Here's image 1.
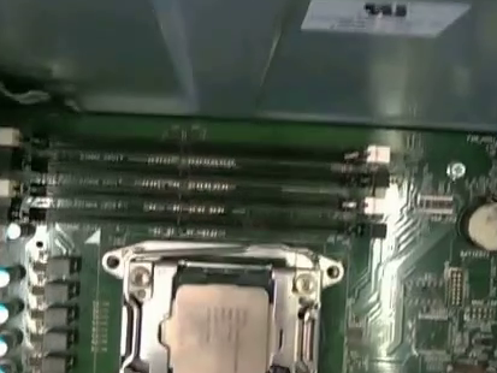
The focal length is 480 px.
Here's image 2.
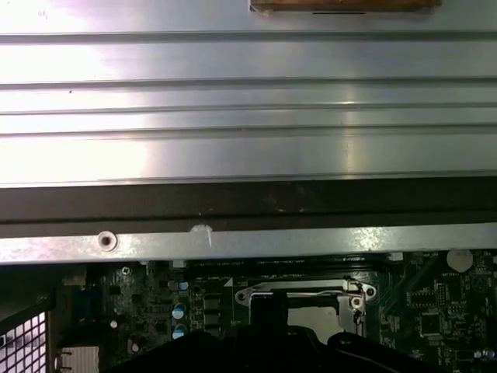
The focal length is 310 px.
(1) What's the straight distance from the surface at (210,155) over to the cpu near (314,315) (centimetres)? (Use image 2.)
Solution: about 14.2 cm
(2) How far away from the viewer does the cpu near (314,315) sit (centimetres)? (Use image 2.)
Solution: about 21.7 cm
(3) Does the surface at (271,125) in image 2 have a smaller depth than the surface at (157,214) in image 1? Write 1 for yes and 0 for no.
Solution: 0
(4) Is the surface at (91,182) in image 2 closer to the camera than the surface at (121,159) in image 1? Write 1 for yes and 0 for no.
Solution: 0
